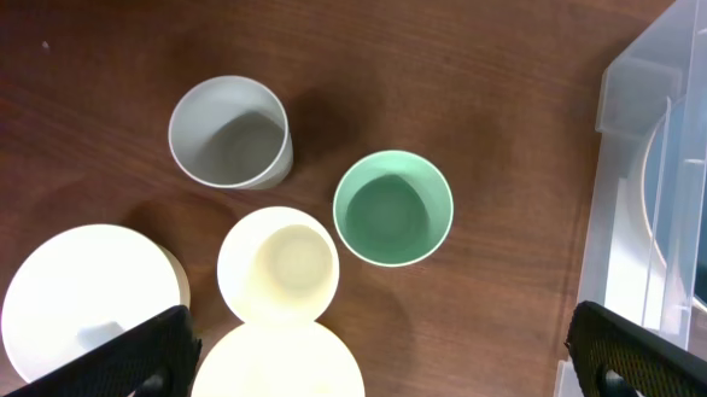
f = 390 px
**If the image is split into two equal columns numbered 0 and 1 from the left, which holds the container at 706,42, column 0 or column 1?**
Column 1

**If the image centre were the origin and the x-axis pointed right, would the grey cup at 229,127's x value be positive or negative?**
Negative

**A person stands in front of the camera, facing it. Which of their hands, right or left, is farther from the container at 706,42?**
Right

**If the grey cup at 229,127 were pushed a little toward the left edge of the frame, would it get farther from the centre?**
Yes

